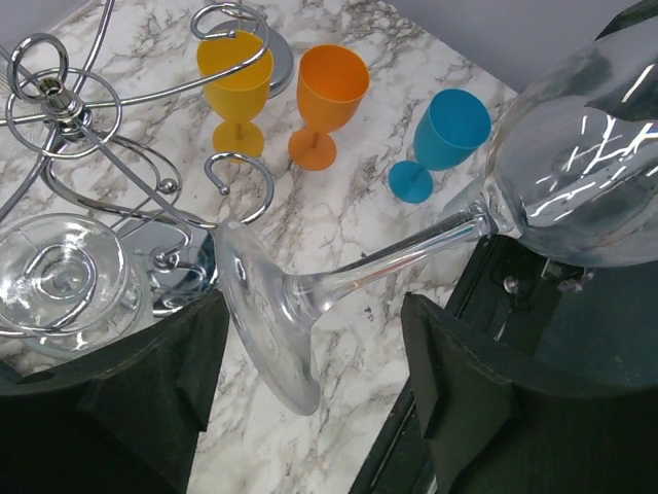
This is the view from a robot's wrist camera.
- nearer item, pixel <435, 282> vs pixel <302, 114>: pixel <302, 114>
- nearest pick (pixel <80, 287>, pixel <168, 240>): pixel <80, 287>
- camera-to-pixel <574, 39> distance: 26.1 in
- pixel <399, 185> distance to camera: 24.6 in
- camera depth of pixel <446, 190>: 25.5 in
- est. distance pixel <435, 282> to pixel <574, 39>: 18.7 in
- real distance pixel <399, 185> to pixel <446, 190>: 3.3 in
